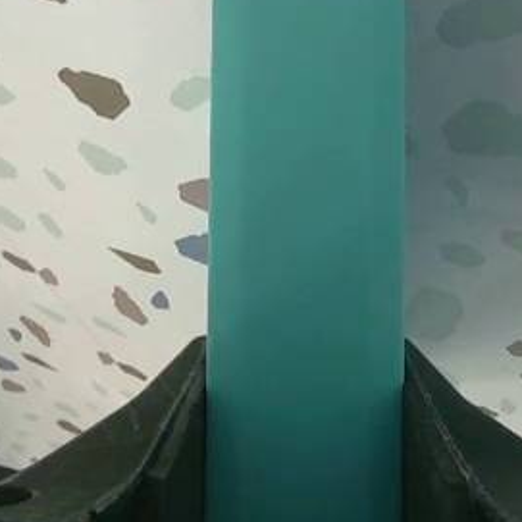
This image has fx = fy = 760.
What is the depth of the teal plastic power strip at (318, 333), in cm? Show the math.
True size ≈ 2.9 cm
Endpoints: (208, 332), (401, 334)
Apparent size = √((401 − 208)² + (334 − 332)²) = 193 px
Distance = focal length × true size ÷ apparent size = 760 × 2.9 ÷ 193 = 11.4 cm
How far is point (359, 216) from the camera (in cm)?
11.1
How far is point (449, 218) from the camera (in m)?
0.178
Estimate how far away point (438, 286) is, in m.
0.198
